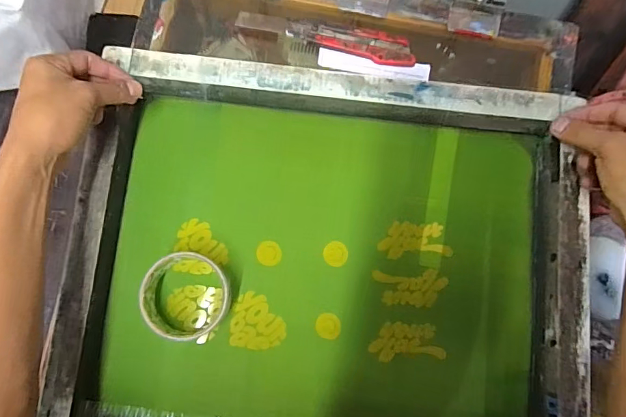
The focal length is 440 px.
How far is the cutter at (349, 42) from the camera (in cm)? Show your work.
Edge pixels: (288, 25), (415, 59)
True size parallel to the image plane ≈ 15.0 cm
Size in pixels = √((415 - 288)² + (59 - 25)²) = 131 px
Depth = focal length · true size / size in pixels = 440 · 15.0 / 131 = 50.4 cm
